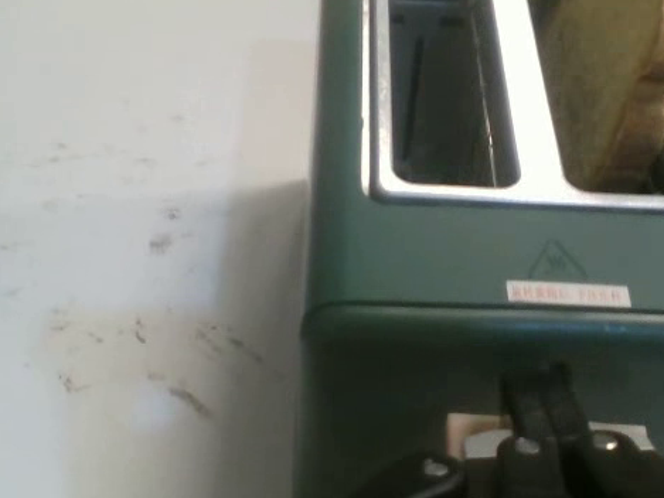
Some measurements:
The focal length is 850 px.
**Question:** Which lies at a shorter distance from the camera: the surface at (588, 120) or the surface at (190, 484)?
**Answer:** the surface at (588, 120)

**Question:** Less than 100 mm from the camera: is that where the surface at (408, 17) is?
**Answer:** no

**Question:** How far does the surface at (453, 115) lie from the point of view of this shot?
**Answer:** 356 mm

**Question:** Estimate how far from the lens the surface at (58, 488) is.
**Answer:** 333 mm

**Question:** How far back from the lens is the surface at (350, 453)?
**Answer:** 237 mm

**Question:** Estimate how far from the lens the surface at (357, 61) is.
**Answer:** 262 mm

